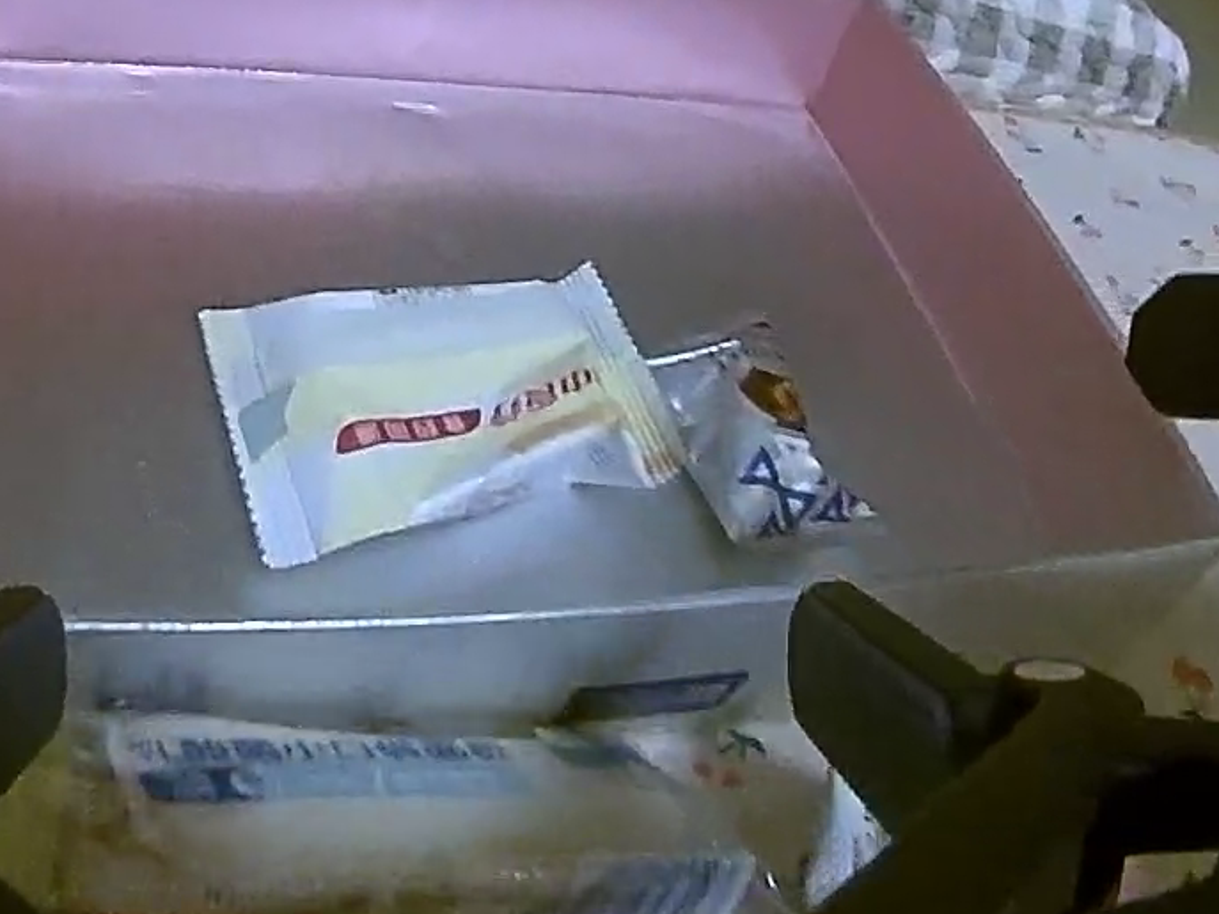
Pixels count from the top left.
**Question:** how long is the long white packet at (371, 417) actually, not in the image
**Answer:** About 8.2cm, I think.

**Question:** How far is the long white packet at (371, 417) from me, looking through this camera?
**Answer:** It's 24.2cm away.

